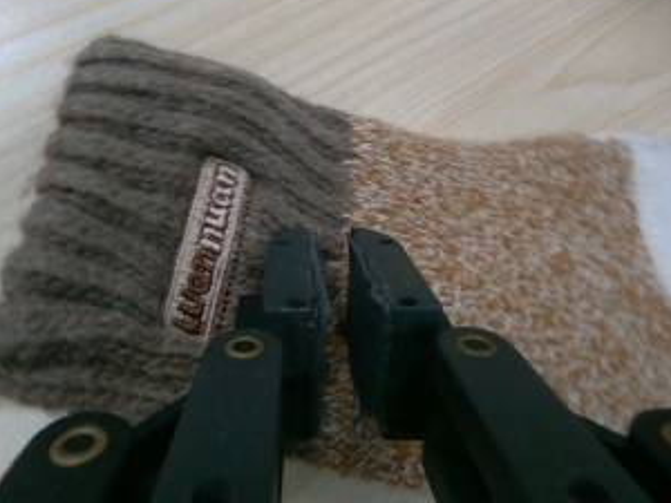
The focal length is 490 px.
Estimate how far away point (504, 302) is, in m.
0.122
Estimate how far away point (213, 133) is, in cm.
12.7
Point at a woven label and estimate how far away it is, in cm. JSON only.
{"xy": [215, 215], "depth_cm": 11.5}
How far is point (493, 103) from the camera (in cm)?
17.1
